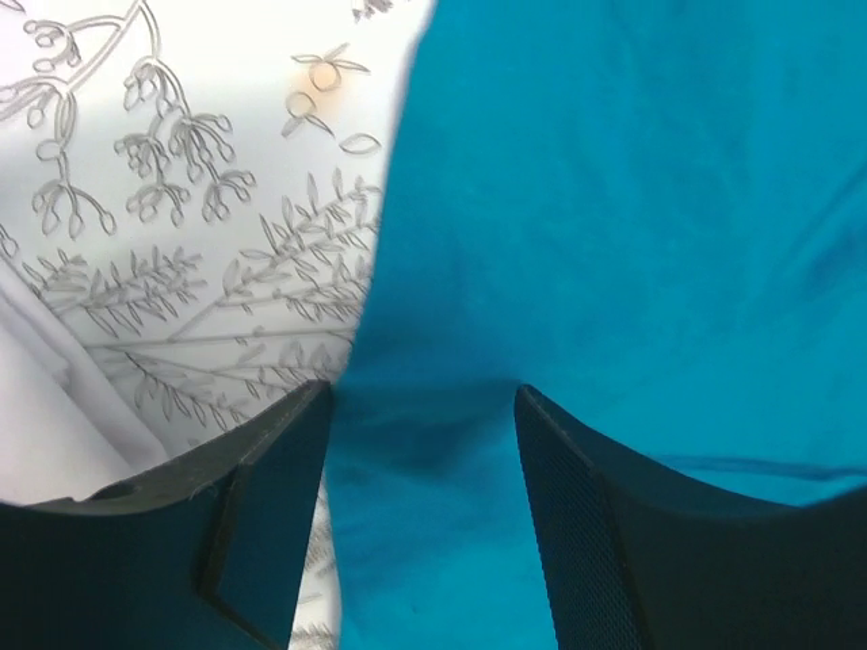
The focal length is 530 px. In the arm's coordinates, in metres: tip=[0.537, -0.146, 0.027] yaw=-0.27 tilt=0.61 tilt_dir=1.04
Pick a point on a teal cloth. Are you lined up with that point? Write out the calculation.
Teal cloth: at (625, 226)
Spot straight below the gripper: (414, 385)
Error right in the picture ≈ 0.060 m
Error up in the picture ≈ 0.045 m
Picture right, in the arm's axes = (cos(yaw), sin(yaw)) = (cos(-0.27), sin(-0.27)) = (0.964, -0.267)
Picture up, in the arm's axes = (-sin(yaw), cos(yaw)) = (0.267, 0.964)
Move = error right × picture right + error up × picture up = 0.060 × (0.964, -0.267) + 0.045 × (0.267, 0.964) = (0.070, 0.027) m
Goal = tip + move = (0.537, -0.146) + (0.070, 0.027) = (0.607, -0.119) m
Distance to move = √(0.070² + 0.027²) = 0.075 m
Lined up (within 0.02 m)? 0.075 ≥ 0.02, so no
